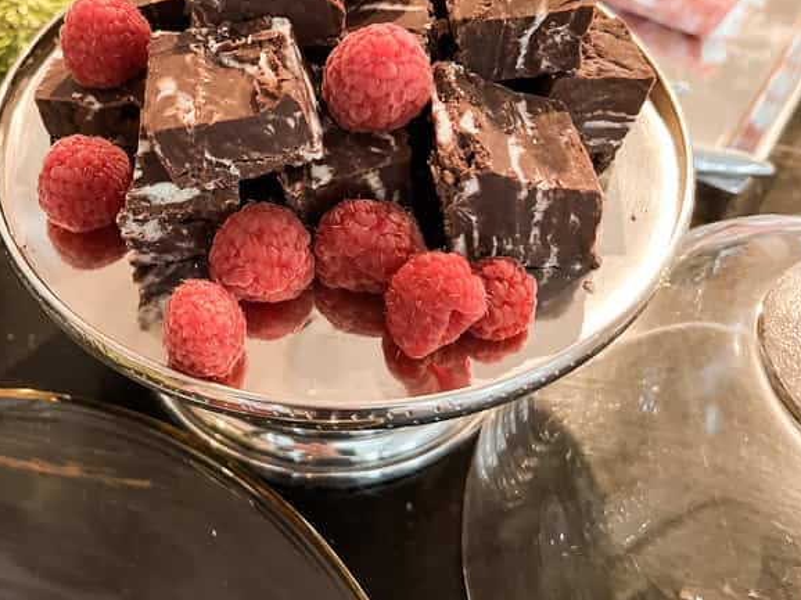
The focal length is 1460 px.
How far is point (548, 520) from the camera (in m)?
0.326
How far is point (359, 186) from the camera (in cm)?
31.6
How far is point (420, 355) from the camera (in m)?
0.300
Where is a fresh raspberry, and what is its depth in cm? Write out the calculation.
Pixel: (377, 79)
Edge pixels: (333, 117), (417, 43)
Size in pixels = √((417 − 333)² + (117 − 43)²) = 112 px
Real size ≈ 2.4 cm
Distance = focal length × real size / size in pixels = 1460 × 2.4 / 112 = 31.3 cm
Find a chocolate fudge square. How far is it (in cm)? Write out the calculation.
Pixel: (513, 175)
Edge pixels: (435, 67), (579, 269)
Size in pixels = √((579 − 435)² + (269 − 67)²) = 248 px
Real size ≈ 5.3 cm
Distance = focal length × real size / size in pixels = 1460 × 5.3 / 248 = 31.2 cm
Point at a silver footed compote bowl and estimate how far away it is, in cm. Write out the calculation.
Pixel: (329, 354)
Edge pixels: (40, 304), (628, 320)
Size in pixels = √((628 − 40)² + (320 − 304)²) = 588 px
Real size ≈ 12.7 cm
Distance = focal length × real size / size in pixels = 1460 × 12.7 / 588 = 31.5 cm
